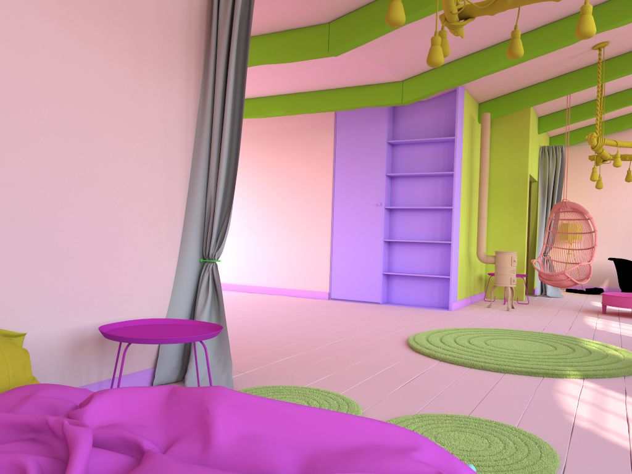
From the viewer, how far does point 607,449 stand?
2517mm

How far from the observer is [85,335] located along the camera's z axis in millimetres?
2865

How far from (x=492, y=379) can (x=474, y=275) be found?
5.02 metres

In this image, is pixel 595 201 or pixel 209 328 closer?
pixel 209 328

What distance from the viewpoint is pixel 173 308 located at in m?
3.40

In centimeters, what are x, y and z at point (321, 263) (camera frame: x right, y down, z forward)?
(9, 30, 831)

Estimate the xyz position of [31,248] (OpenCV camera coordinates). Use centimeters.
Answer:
(-134, 2, 259)

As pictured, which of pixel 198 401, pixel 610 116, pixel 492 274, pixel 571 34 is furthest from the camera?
pixel 610 116

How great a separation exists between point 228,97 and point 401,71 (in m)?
3.69

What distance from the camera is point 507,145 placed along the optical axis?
9.13 m

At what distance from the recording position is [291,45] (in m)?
5.29

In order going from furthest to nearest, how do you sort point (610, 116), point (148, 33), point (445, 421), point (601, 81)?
point (610, 116) → point (601, 81) → point (148, 33) → point (445, 421)

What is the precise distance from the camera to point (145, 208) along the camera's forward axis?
3203 mm

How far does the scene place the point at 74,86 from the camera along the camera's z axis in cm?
276

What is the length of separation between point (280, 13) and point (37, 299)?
3423mm

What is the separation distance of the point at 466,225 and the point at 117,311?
5954 mm

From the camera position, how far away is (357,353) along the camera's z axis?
4442 millimetres

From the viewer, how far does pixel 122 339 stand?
246 centimetres

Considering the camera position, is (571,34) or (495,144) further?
(495,144)

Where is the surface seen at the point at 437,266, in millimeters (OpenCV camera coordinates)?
(1713, 332, 7692)

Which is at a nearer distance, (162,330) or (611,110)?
(162,330)

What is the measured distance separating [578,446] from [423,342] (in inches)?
86.4

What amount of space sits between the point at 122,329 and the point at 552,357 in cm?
323
